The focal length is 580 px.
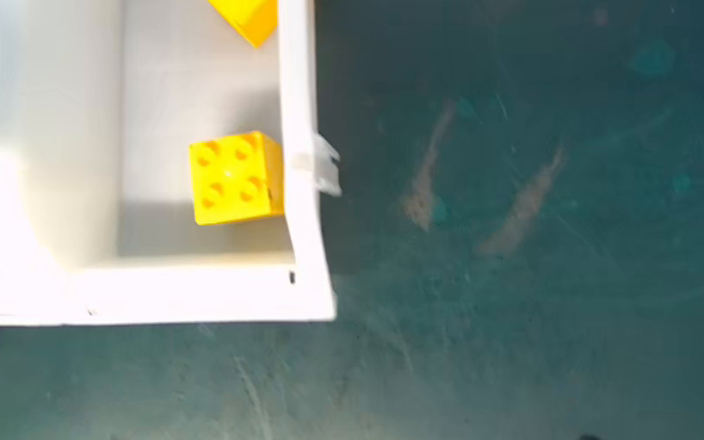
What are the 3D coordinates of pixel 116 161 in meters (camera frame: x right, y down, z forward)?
(-0.115, -0.028, 0.278)

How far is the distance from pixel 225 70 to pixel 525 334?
0.182m

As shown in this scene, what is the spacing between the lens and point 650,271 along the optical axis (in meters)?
0.259

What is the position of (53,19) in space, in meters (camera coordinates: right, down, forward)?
(-0.123, -0.078, 0.228)

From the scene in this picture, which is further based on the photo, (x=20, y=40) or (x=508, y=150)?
(x=508, y=150)

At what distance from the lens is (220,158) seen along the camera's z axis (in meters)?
0.240

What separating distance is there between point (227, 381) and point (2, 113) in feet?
0.479

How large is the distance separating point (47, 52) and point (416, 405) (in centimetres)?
21.0

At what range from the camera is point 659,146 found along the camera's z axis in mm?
260

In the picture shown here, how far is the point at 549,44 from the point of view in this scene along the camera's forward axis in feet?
0.872

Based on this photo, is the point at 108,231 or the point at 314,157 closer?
the point at 314,157

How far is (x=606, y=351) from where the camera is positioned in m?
0.261

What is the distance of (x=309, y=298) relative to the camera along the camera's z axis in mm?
234

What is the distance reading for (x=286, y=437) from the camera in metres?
0.275

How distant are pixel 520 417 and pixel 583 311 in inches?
2.00

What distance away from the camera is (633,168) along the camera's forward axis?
10.26 inches

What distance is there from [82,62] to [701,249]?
281 millimetres

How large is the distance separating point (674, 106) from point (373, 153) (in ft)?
0.444

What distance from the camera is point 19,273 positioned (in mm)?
227

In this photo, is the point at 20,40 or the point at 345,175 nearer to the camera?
the point at 20,40

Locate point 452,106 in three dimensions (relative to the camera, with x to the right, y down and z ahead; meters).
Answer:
(0.047, -0.051, 0.270)
